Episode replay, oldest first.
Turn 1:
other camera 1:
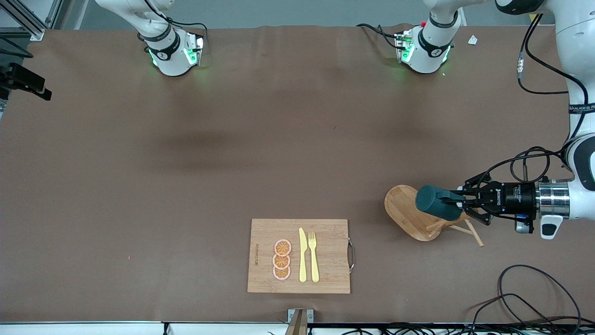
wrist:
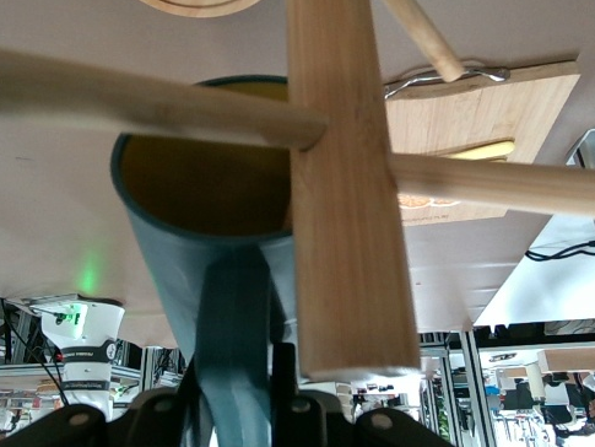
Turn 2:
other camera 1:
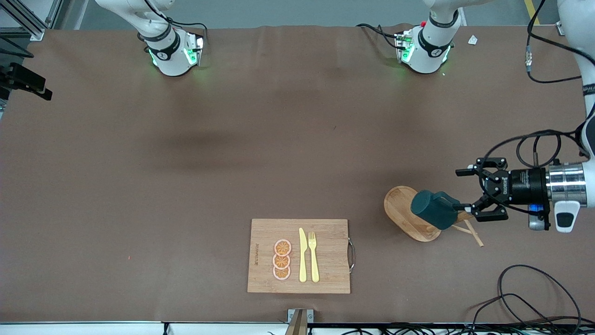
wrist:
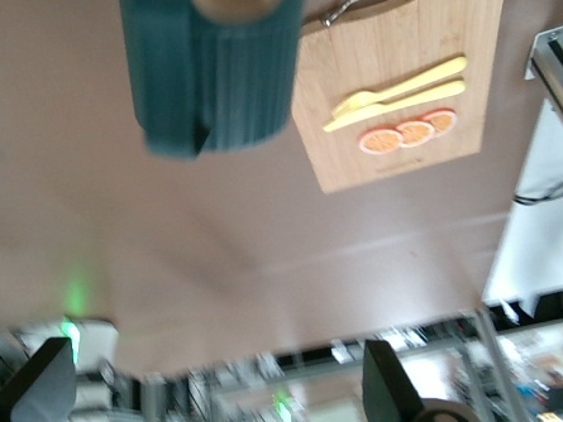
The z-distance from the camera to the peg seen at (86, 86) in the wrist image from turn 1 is 7.0 centimeters.
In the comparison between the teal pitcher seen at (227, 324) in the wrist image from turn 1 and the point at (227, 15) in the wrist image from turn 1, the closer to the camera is the teal pitcher seen at (227, 324) in the wrist image from turn 1.
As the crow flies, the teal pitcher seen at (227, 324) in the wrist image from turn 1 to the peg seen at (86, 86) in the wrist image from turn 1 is 6.3 centimeters.
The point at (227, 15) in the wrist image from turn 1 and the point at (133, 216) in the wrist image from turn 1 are 30.0 centimeters apart.
